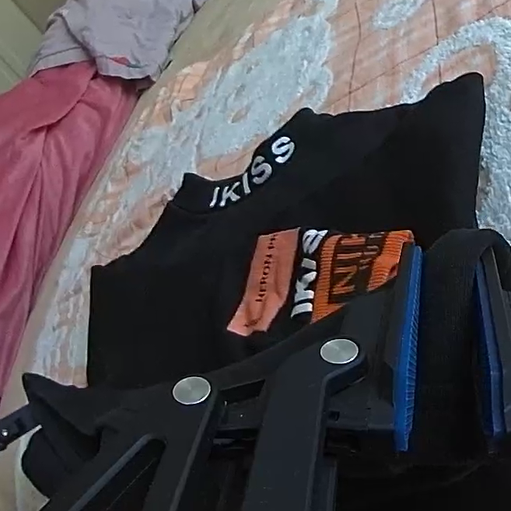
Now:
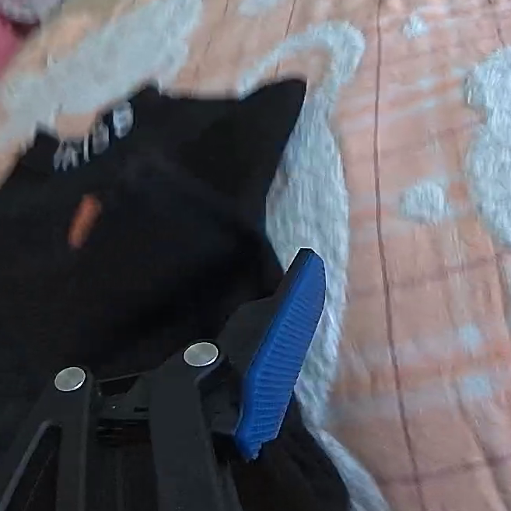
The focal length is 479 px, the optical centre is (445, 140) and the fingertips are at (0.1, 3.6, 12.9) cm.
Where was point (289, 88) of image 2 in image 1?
[467, 84]
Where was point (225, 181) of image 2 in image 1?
[417, 192]
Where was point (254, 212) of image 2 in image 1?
[463, 216]
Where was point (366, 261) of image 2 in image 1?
out of view
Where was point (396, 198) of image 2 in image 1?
out of view
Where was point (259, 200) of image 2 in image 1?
[466, 203]
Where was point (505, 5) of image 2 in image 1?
out of view
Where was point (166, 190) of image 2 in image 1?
[354, 209]
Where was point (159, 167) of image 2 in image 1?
[338, 188]
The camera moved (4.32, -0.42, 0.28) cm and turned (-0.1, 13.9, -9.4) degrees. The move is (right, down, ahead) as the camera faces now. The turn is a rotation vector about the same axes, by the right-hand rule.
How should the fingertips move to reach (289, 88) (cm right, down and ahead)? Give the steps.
Same point in image 1: (467, 84)
Lens distortion: too large to triangulate
Depth ≈ 26.6 cm
Right of the camera ≈ -9.0 cm
Down from the camera ≈ -3.0 cm
Offset = (right, down, depth) - fingertips = (-9.0, -3.0, 26.6) - (0.1, 3.6, 12.9) = (-9.1, -6.6, 13.7) cm
Between the fingers? no
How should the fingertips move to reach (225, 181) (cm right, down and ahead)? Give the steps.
Same point in image 1: (417, 192)
Lens distortion: too large to triangulate
Depth ≈ 22.7 cm
Right of the camera ≈ -11.3 cm
Down from the camera ≈ 2.1 cm
Offset = (right, down, depth) - fingertips = (-11.3, 2.1, 22.7) - (0.1, 3.6, 12.9) = (-11.4, -1.5, 9.8) cm
Between the fingers? no
